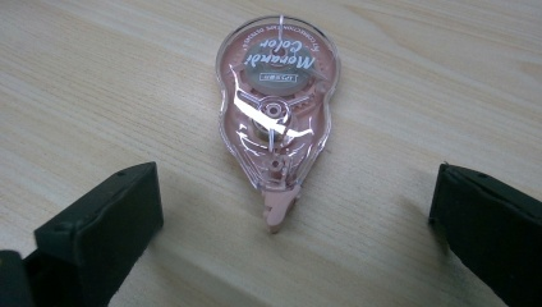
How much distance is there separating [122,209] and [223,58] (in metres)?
0.076

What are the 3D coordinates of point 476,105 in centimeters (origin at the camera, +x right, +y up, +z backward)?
(9.1, 2.1, -12.1)

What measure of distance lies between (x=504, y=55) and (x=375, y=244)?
118 millimetres

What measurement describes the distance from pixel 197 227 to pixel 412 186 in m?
0.081

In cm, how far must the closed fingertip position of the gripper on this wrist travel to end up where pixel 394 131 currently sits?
4.6

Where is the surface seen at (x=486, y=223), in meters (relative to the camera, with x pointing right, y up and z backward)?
(0.052, -0.017, -0.067)

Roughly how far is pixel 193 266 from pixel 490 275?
0.084m

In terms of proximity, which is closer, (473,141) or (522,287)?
(522,287)

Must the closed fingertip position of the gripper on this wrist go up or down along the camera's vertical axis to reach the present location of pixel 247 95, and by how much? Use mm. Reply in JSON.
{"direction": "up", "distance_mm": 29}

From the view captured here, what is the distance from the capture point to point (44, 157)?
0.111 metres

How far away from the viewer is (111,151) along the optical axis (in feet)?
0.366

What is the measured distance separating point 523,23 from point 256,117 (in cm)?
15.3

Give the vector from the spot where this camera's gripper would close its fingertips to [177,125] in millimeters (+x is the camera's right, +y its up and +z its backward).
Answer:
(-48, 18, -5)

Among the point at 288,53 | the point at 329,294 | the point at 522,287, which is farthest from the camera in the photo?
the point at 288,53

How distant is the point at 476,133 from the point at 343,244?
0.075m

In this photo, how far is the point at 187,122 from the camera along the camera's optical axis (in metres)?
0.118

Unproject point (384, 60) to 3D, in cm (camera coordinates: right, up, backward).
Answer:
(5.5, 4.5, -13.3)

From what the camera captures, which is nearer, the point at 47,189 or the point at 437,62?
the point at 47,189

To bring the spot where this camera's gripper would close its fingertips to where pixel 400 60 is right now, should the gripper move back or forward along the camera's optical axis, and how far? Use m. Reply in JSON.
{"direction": "forward", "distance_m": 0.021}

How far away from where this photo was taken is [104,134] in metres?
0.115

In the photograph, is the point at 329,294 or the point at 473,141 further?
the point at 473,141

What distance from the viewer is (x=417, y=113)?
120 millimetres

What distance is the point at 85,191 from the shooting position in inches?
4.11

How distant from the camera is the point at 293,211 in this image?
0.101 m

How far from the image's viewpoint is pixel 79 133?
115mm

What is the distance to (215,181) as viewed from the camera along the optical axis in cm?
10.6

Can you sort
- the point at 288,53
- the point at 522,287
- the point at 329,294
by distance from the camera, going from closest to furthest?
the point at 522,287
the point at 329,294
the point at 288,53
